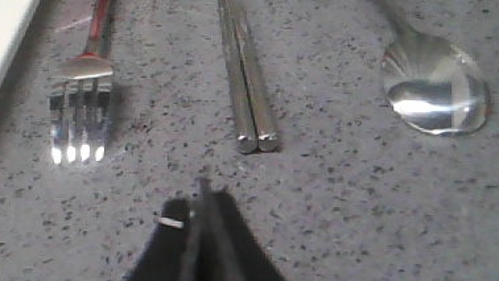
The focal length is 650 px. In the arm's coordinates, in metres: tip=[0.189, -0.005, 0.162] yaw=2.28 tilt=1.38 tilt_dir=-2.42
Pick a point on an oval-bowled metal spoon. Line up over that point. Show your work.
Oval-bowled metal spoon: pixel (421, 61)
Spot straight below the gripper: below the image
Offset right in the image: about 0.083 m
Offset up in the image: about 0.138 m
Image right, in the arm's axes = (cos(yaw), sin(yaw)) = (cos(2.28), sin(2.28)) = (-0.651, 0.759)
Image up, in the arm's axes = (-sin(yaw), cos(yaw)) = (-0.759, -0.651)
Move = offset right * image right + offset up * image up = 0.083 * (-0.651, 0.759) + 0.138 * (-0.759, -0.651) = (-0.159, -0.027) m
Target = tip + move = (0.189, -0.005) + (-0.159, -0.027) = (0.030, -0.032) m
Distance to move = sqrt((-0.159)^2 + (-0.027)^2) = 0.161 m
Already lined up (within 0.02 m)? 0.161 >= 0.02, so no
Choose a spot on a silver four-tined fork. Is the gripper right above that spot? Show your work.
Silver four-tined fork: pixel (86, 78)
Spot straight below the gripper: below the image
Offset right in the image: about -0.047 m
Offset up in the image: about 0.128 m
Image right, in the arm's axes = (cos(yaw), sin(yaw)) = (cos(2.28), sin(2.28)) = (-0.651, 0.759)
Image up, in the arm's axes = (-sin(yaw), cos(yaw)) = (-0.759, -0.651)
Move = offset right * image right + offset up * image up = -0.047 * (-0.651, 0.759) + 0.128 * (-0.759, -0.651) = (-0.067, -0.119) m
Target = tip + move = (0.189, -0.005) + (-0.067, -0.119) = (0.122, -0.124) m
Distance to move = sqrt((-0.067)^2 + (-0.119)^2) = 0.137 m
Lined up (within 0.02 m)? 0.137 >= 0.02, so no
